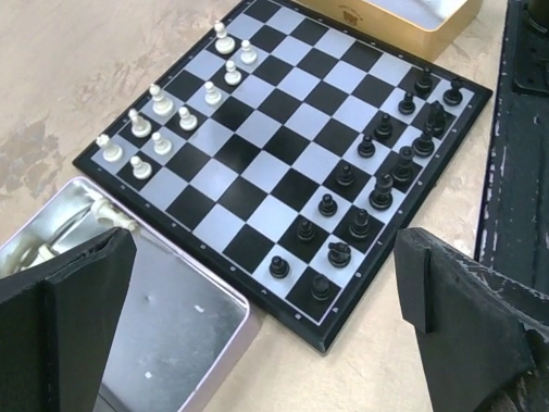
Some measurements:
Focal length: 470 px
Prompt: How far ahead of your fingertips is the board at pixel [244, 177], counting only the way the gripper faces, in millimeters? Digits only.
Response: 182

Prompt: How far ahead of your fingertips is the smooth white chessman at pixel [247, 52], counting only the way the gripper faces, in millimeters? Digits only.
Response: 315

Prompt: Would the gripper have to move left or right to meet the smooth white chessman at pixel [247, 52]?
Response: left

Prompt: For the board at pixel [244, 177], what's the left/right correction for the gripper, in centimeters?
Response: left by 3.5

